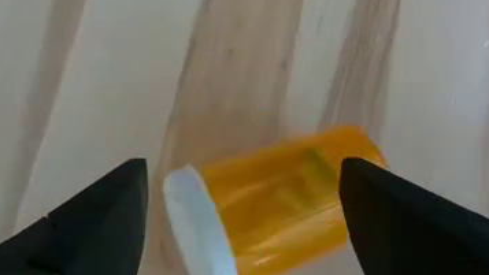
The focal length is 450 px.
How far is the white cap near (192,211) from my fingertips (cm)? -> roughly 2.7 cm
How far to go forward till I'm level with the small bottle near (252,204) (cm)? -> 1.5 cm.
